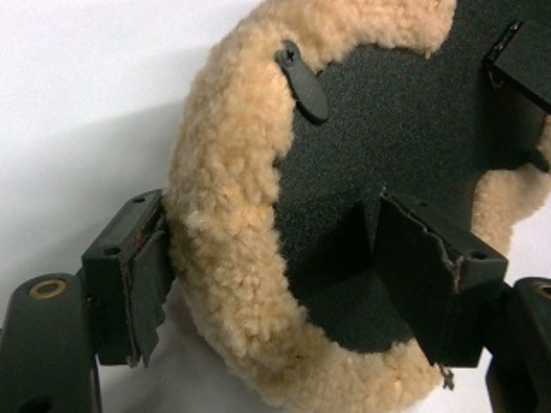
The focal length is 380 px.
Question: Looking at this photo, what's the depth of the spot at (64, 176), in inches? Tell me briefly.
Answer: The spot at (64, 176) appears at a camera distance of 4.8 inches.

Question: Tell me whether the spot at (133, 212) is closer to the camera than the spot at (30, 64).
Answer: yes

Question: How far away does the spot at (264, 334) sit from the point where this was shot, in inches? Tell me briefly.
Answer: The distance from the camera to the spot at (264, 334) is 4.1 inches.

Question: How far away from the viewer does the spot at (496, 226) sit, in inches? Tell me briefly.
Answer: In this image, the depth of the spot at (496, 226) is roughly 6.5 inches.

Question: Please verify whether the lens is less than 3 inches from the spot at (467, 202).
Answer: no

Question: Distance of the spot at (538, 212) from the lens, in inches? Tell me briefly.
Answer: From the viewpoint of this photo, the spot at (538, 212) is 10.3 inches away.

